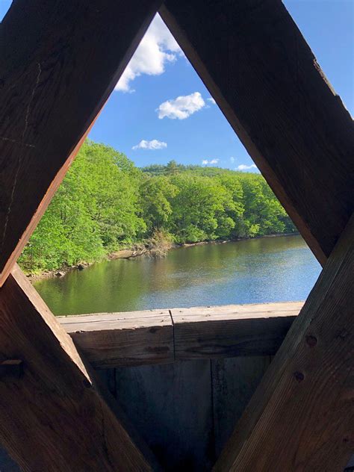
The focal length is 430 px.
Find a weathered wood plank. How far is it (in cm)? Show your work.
Position in the image: (180, 333)
Edges: (75, 340), (292, 322)
Size in the image = sqrt((292 - 75)**2 + (340 - 322)**2) = 218 px
Actual size ~ 95.0 cm
Depth = focal length * actual size / size in the image = 430 * 95.0 / 218 = 187.4 cm
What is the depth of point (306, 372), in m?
1.81
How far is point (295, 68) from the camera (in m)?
1.82
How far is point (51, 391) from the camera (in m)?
1.84
